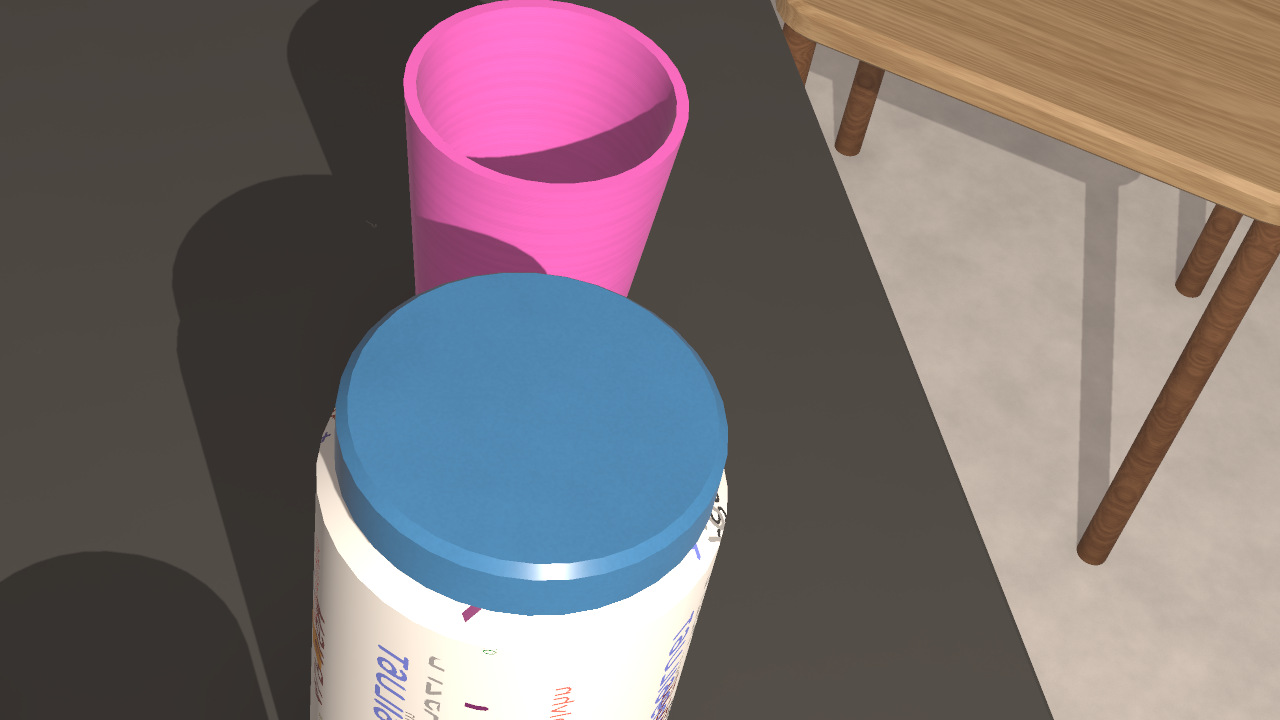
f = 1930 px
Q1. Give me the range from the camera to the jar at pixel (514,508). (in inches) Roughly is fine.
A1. 13in

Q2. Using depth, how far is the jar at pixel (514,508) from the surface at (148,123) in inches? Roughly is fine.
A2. 12in

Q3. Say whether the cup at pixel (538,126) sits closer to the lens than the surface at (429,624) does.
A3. no

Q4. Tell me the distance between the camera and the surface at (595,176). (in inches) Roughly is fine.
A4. 20in

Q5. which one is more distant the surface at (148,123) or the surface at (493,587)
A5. the surface at (148,123)

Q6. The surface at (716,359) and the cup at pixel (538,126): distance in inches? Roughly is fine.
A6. 4in

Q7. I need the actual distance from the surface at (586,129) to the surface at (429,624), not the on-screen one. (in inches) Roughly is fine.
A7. 8in

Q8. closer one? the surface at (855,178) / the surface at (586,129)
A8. the surface at (586,129)

